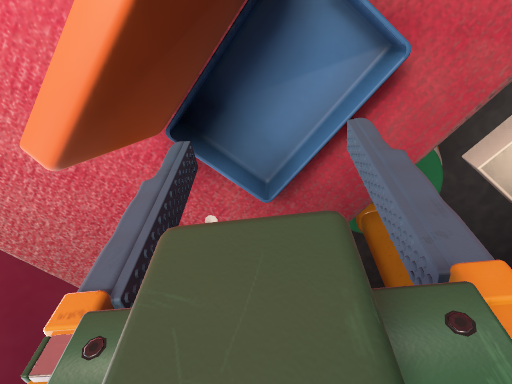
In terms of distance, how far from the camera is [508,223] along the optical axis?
122.5 centimetres

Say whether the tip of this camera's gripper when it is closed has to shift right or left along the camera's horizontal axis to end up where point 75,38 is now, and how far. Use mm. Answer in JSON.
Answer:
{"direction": "left", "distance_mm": 85}

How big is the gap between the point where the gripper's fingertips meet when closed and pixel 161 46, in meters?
0.079

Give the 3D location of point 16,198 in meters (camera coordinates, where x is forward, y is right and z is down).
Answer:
(0.369, -0.282, 0.008)

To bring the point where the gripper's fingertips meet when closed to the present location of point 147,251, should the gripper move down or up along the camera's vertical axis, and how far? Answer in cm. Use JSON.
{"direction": "down", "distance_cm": 4.4}

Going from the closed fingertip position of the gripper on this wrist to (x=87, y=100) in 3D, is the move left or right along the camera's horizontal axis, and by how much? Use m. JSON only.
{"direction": "left", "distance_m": 0.087}

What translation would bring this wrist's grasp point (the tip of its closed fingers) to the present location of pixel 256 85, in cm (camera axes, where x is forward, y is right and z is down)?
(12.2, -0.6, -7.3)

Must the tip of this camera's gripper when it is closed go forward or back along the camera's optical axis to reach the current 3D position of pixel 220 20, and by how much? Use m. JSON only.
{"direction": "forward", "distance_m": 0.042}

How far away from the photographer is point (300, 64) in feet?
0.910

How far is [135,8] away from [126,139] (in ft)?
0.345

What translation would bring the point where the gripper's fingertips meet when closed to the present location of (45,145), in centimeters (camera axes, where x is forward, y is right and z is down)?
(-0.6, -11.5, 0.1)

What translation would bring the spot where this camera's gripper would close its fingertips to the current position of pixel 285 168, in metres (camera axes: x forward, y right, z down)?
(0.152, 0.023, 0.001)

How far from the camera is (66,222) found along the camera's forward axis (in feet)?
1.258

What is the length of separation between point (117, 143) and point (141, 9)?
0.328 ft

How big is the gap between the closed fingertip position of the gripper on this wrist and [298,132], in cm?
15.0

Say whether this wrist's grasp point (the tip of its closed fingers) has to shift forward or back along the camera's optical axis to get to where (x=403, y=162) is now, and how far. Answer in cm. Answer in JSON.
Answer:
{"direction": "back", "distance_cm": 5.0}

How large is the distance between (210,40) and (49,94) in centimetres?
11.3

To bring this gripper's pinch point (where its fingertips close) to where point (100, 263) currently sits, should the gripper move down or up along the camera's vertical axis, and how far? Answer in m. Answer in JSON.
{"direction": "down", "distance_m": 0.047}

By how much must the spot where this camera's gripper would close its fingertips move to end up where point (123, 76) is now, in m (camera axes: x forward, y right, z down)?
(-0.007, -0.074, -0.034)

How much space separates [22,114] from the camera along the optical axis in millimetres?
317
